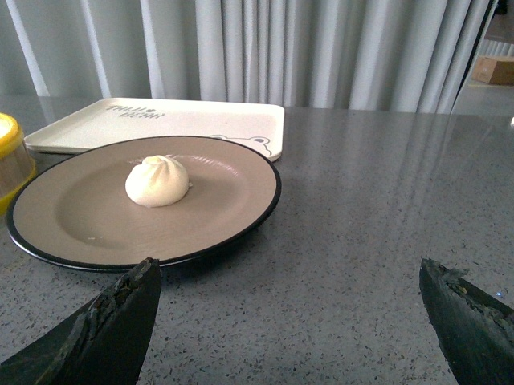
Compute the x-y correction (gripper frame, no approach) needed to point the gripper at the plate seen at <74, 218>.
Left: 16.6 cm; down: 8.4 cm.
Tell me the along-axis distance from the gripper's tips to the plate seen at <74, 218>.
~15.1 cm.
